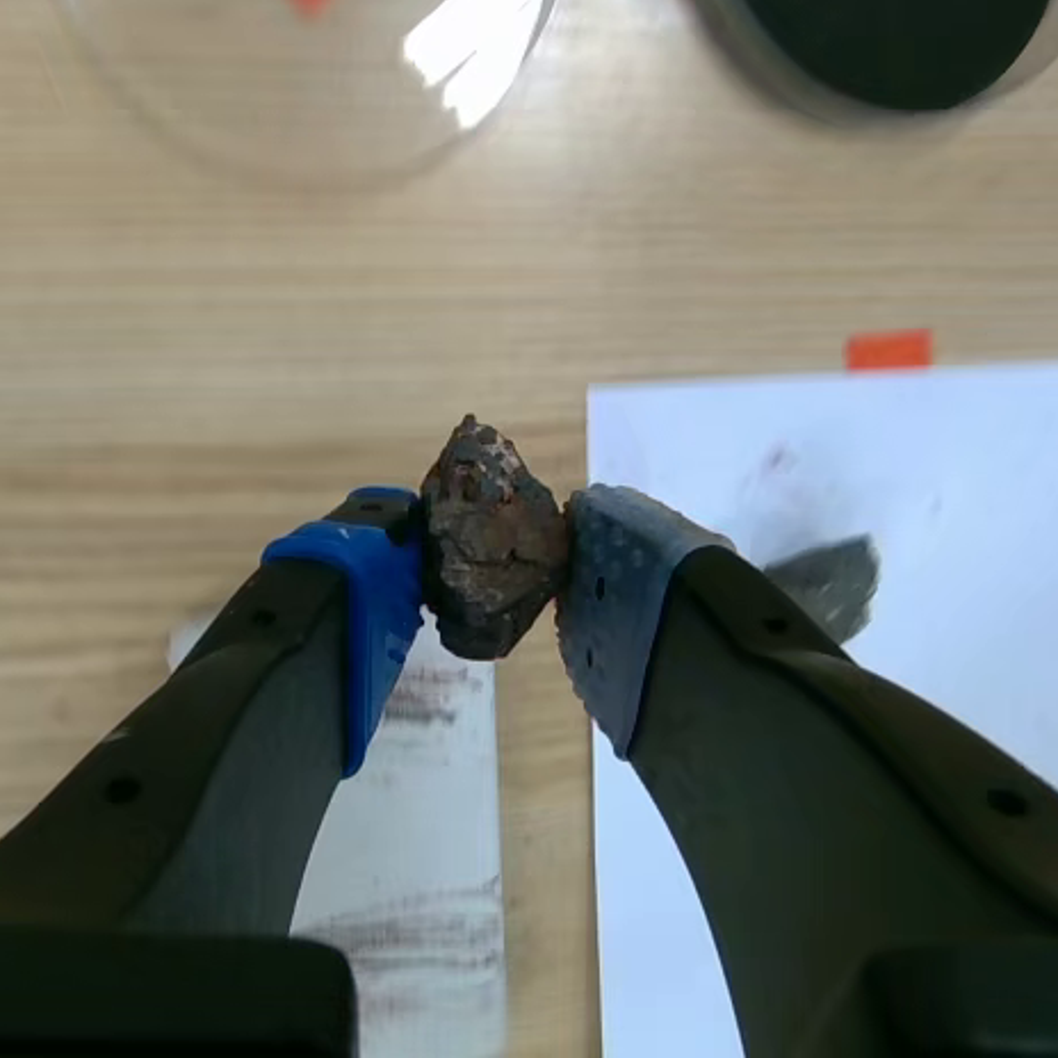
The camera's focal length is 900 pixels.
The rough brown mineral @ 498,539 has a width of 2.3 cm.
The physical length of the rough brown mineral @ 498,539 comes to roughly 3.7 cm.
